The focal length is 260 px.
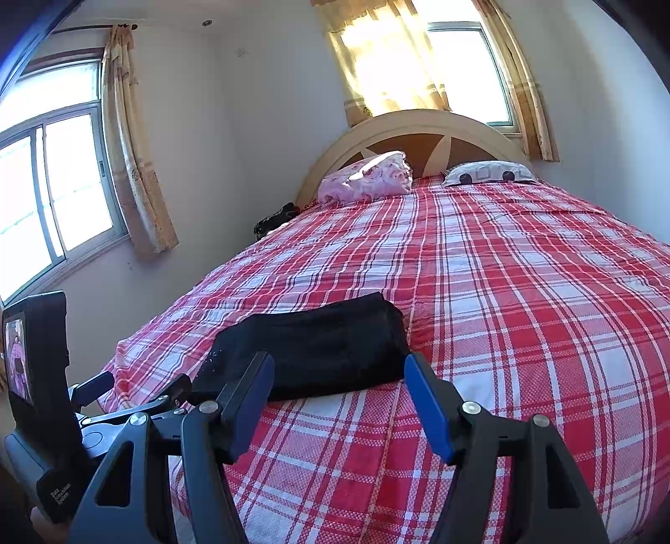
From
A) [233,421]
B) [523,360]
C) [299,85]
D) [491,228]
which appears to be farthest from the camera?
[299,85]

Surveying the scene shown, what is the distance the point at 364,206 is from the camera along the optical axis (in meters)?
1.22

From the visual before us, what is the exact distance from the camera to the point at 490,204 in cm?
77.9

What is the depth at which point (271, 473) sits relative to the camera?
0.19 m

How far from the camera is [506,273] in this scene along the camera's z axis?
372 mm

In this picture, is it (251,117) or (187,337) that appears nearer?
(187,337)

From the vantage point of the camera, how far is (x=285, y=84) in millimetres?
1564

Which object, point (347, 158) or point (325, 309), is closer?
point (325, 309)

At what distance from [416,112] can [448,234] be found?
1343 mm

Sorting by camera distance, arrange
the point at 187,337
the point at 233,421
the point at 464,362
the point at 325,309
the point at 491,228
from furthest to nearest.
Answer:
the point at 491,228
the point at 187,337
the point at 325,309
the point at 464,362
the point at 233,421

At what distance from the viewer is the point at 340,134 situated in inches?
65.91

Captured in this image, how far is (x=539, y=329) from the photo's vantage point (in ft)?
0.72

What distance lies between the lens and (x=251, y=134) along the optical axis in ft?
6.04

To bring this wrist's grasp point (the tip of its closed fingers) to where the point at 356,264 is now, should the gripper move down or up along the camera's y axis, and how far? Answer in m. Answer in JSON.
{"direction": "up", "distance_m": 0.086}

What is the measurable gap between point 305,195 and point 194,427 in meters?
2.04

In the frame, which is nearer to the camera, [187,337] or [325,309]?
[325,309]

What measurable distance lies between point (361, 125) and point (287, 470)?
1.92 m

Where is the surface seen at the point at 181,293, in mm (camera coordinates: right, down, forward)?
(-1011, 39, 1451)

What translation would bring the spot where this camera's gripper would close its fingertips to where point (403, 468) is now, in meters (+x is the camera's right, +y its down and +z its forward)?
(0.053, 0.113, 0.039)

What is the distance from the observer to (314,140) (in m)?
1.75

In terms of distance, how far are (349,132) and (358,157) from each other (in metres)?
0.21

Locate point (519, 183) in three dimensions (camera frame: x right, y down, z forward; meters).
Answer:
(0.983, -0.564, 1.052)

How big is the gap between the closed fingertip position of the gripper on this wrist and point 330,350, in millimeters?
177

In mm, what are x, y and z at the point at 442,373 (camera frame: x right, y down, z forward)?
(106, 88, 235)

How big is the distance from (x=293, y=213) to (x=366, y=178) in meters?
0.78

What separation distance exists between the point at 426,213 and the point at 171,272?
148.6 cm

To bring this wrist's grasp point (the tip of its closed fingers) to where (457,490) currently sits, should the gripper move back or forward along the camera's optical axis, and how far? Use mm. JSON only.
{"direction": "back", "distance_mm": 86}
